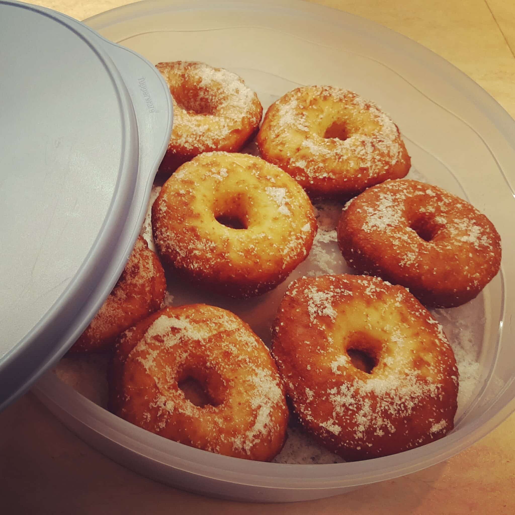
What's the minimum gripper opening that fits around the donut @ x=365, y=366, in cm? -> 9.3 cm.
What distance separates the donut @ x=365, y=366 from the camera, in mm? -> 343 mm.
